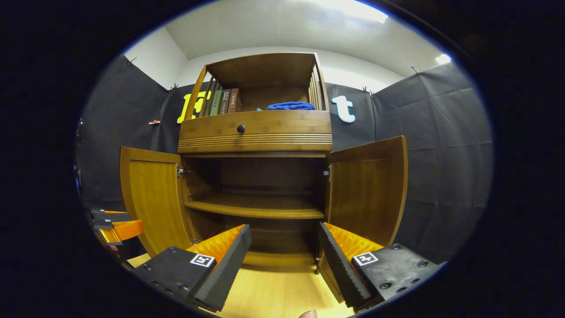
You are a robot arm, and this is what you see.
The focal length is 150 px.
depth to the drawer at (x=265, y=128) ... 42.7 cm.
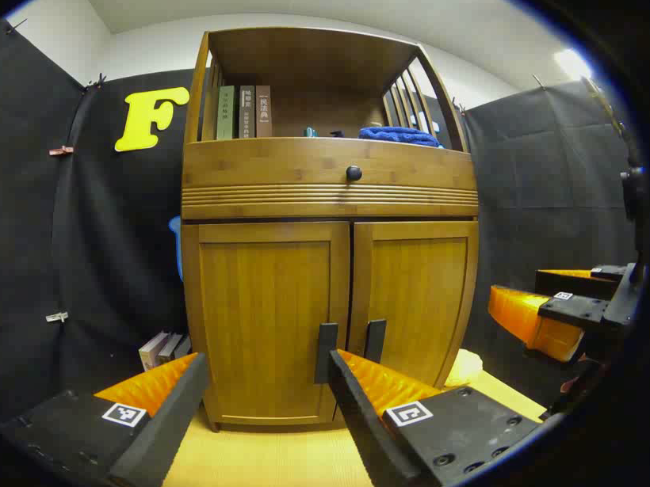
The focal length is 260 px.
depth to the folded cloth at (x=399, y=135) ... 50.2 cm.
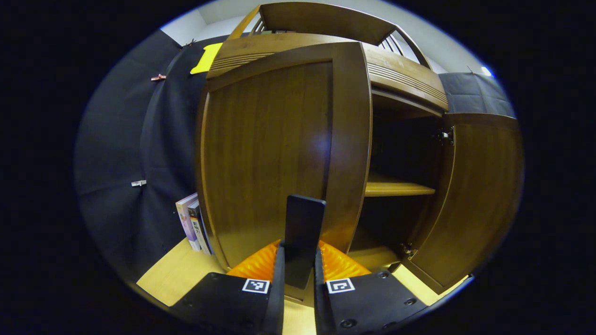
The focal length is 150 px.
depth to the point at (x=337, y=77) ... 12.1 cm.
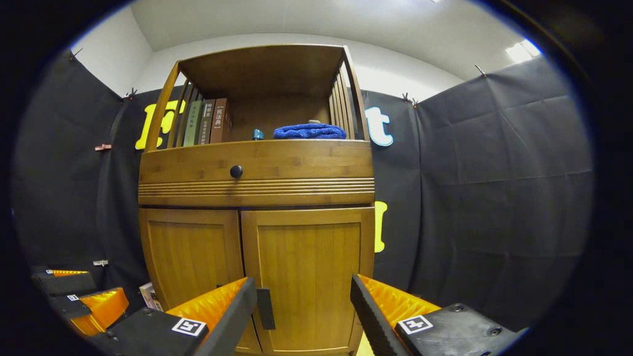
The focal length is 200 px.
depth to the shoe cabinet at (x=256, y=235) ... 35.6 cm.
